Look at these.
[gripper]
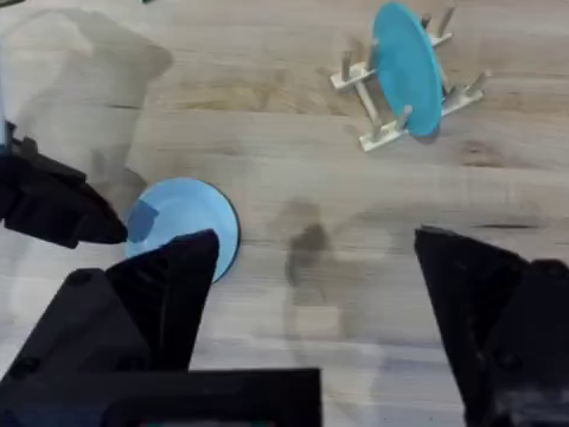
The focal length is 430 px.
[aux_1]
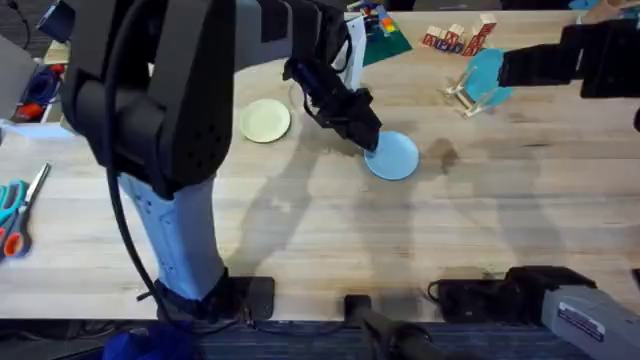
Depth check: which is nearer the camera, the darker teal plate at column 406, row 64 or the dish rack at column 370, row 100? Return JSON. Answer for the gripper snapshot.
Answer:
{"answer": "darker teal plate"}
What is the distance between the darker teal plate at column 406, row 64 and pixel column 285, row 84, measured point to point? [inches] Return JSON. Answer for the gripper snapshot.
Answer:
{"answer_in": 5.3}
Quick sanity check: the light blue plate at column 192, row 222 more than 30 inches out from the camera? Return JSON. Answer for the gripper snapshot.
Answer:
{"answer": false}
